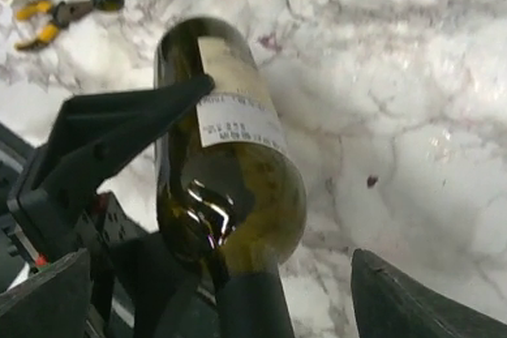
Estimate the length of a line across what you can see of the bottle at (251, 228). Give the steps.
Physical span ≈ 6.6 cm
Opposite edges: (161, 232), (303, 226)
Span in pixels = sqrt((303 - 161)^2 + (232 - 226)^2) = 142 px
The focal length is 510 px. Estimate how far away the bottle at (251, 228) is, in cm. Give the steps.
Distance = focal length * physical span / span in pixels = 510 * 6.6 / 142 = 23.7 cm
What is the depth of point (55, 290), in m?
0.118
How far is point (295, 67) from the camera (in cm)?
41.3
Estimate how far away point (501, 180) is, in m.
0.321
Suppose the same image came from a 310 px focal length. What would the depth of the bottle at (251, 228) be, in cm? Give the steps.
Distance = focal length * physical span / span in pixels = 310 * 6.6 / 142 = 14.4 cm
